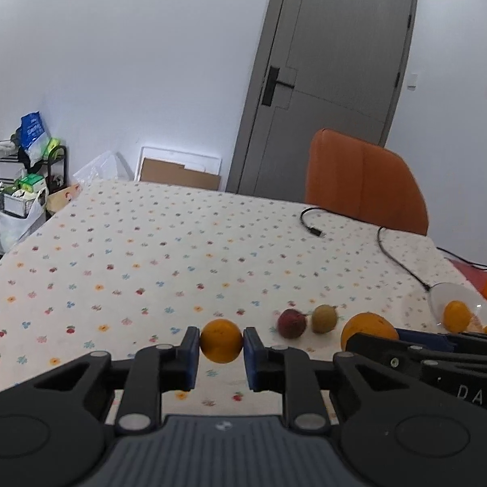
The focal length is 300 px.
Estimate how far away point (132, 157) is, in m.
1.623
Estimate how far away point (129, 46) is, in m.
1.276
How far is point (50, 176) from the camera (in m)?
1.449
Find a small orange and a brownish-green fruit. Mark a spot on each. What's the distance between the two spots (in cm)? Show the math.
Small orange: pixel (458, 317), depth ~ 27.0 cm
Brownish-green fruit: pixel (325, 317), depth ~ 25.0 cm
Offset across the image ~ 18.7 cm
Depth offset = 27.0 - 25.0 = 2.0 cm
Distance = sqrt(offset across the image**2 + depth offset**2) = sqrt(18.7**2 + 2.0**2) = 18.8 cm
